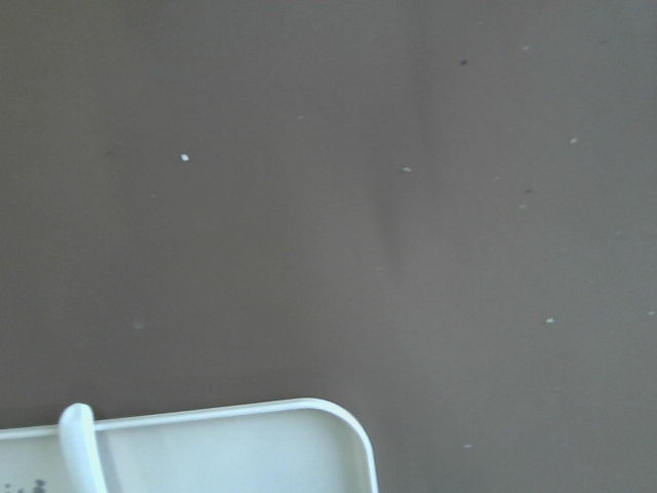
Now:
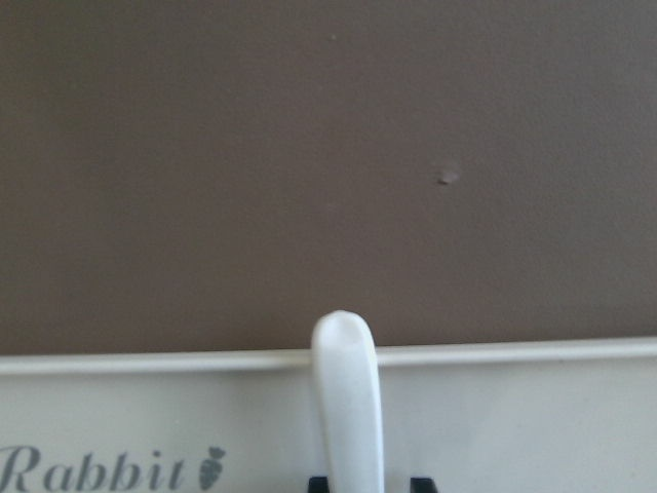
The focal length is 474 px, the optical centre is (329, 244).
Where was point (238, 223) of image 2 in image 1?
[32, 357]
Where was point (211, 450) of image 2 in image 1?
[37, 481]
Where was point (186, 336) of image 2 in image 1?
[13, 418]
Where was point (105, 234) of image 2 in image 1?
out of view
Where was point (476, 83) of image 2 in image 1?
[142, 279]
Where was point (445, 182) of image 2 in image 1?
[135, 328]
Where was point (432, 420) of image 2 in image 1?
[153, 457]
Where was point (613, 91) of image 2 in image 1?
[212, 277]
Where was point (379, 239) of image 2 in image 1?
[107, 360]
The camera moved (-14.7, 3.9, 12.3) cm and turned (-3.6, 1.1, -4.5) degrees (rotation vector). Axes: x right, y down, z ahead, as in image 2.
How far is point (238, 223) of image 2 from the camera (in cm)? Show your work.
Match in image 1: (32, 357)
Lens distortion: small
With the camera's turn undone = (32, 357) rotated by (3.6, -1.1, 4.5) degrees = (16, 303)
Parallax in x = 16 - 238 = -222 px
Pixels from centre = 16 - 329 = -313 px
Depth = (focal length · move right - pixels from centre · move ahead) / parallax = (474 · (-14.7) - (-313) · 12.3) / (-222) = (-6967.8 - (-3849.9)) / (-222) = -3117.9 / (-222) = 14.0 cm
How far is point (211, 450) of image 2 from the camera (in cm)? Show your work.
Match in image 1: (37, 481)
Lens distortion: small
With the camera's turn undone = (37, 481) rotated by (3.6, -1.1, 4.5) degrees = (16, 424)
Parallax in x = 16 - 211 = -195 px
Pixels from centre = 16 - 329 = -313 px
Depth = (focal length · move right - pixels from centre · move ahead) / parallax = (474 · (-14.7) - (-313) · 12.3) / (-195) = (-6967.8 - (-3849.9)) / (-195) = -3117.9 / (-195) = 16.0 cm
